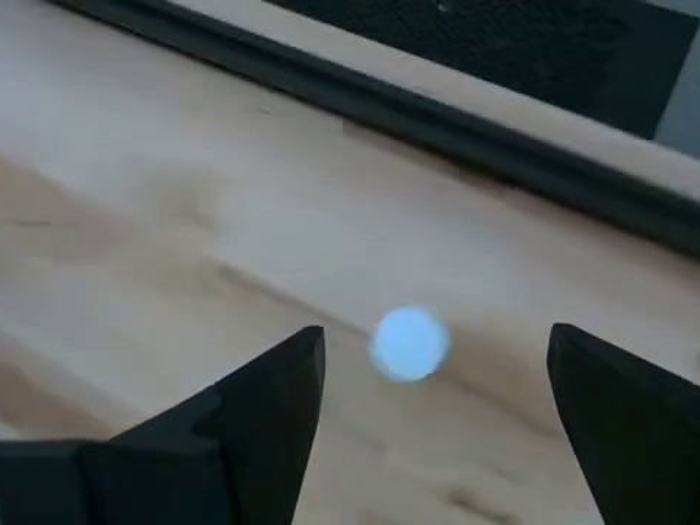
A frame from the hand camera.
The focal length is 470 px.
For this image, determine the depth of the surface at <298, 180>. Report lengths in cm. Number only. 24.9
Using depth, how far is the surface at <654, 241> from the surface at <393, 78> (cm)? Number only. 14.8
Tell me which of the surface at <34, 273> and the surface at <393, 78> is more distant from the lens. surface at <34, 273>
